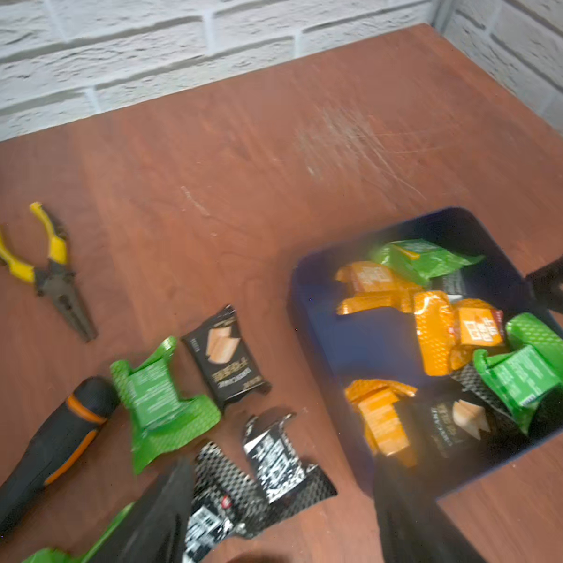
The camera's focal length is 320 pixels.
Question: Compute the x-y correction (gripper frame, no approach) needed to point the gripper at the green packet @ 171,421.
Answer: 8.7 cm to the left, then 10.6 cm down.

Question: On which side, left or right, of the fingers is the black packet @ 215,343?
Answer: Left.

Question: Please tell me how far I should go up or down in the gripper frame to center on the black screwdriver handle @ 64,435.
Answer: 9.7 cm down.

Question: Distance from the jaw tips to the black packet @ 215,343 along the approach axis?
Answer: About 16.4 cm.

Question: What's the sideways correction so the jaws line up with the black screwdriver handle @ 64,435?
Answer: 15.5 cm to the left.

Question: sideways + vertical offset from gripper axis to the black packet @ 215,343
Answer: 6.1 cm to the left, then 7.5 cm down.

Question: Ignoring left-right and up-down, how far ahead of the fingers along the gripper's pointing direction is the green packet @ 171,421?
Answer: About 11.2 cm.

